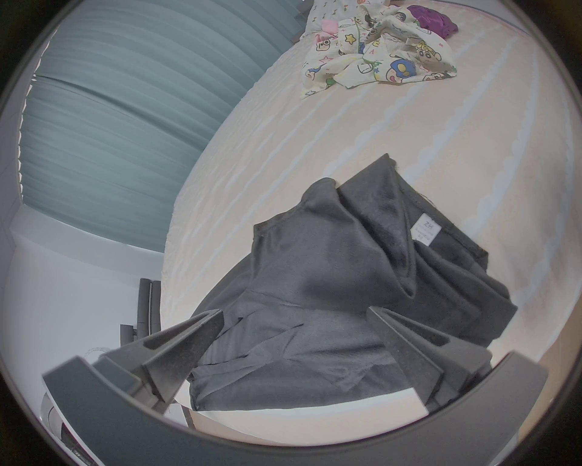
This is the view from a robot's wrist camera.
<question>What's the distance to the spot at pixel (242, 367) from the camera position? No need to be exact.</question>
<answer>roughly 17 cm</answer>
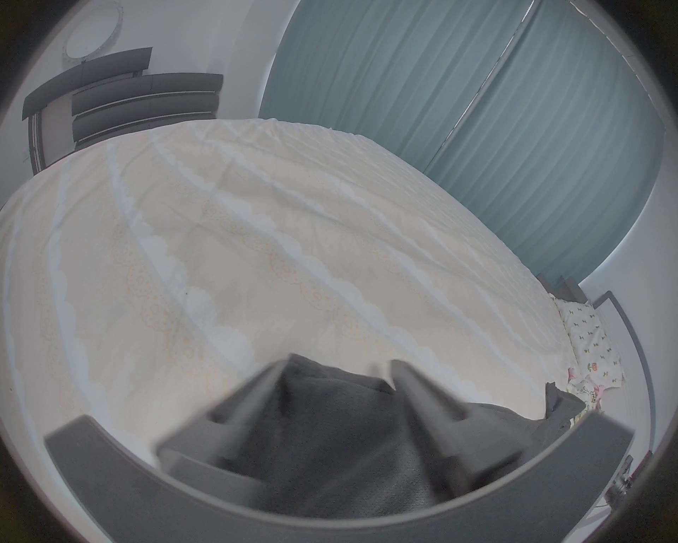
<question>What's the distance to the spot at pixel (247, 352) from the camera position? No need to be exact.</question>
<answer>roughly 9 cm</answer>
